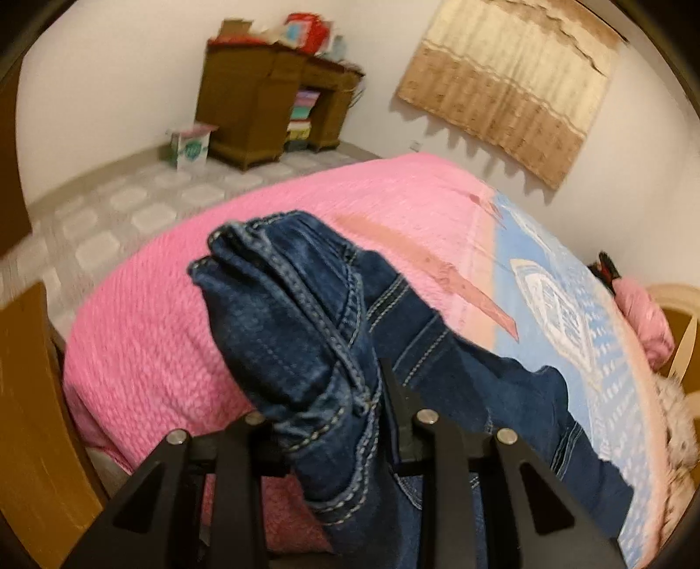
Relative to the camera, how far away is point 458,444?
6.1 centimetres

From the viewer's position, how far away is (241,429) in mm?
69

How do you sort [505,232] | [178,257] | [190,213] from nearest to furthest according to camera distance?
[178,257]
[505,232]
[190,213]

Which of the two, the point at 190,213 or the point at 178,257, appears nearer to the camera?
the point at 178,257

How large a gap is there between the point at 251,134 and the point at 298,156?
1.998 feet

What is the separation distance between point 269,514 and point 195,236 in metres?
0.257

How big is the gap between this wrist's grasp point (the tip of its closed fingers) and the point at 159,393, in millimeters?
131

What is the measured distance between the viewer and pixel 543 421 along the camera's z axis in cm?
19.4

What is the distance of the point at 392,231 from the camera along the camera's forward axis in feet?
1.096

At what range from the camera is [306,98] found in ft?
4.849

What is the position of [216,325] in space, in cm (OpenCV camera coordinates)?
(-3.5, 0.7, 6.9)

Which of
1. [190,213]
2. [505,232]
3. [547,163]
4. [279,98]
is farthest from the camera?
[547,163]

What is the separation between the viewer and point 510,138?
1492 mm

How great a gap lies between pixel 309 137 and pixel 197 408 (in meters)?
2.257

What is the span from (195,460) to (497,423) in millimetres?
221

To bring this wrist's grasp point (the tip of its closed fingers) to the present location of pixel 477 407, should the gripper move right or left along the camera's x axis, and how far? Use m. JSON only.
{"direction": "right", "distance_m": 0.107}

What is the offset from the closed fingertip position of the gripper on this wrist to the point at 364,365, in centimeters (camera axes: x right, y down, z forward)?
(0.7, -1.3, -4.5)

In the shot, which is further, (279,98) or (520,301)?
(279,98)

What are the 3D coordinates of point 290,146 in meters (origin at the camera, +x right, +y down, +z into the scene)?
(-0.394, -1.162, 1.788)

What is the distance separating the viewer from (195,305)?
193mm

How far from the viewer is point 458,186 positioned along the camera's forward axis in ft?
2.276

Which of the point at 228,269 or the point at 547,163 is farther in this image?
the point at 547,163

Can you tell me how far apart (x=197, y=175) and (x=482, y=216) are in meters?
1.423

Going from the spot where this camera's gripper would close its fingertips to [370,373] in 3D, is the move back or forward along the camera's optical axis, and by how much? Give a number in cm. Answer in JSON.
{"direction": "back", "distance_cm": 4.4}

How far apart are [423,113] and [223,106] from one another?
1539 millimetres

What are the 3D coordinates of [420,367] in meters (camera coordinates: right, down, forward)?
(0.051, 0.044, 0.165)

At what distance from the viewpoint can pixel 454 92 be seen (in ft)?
4.869
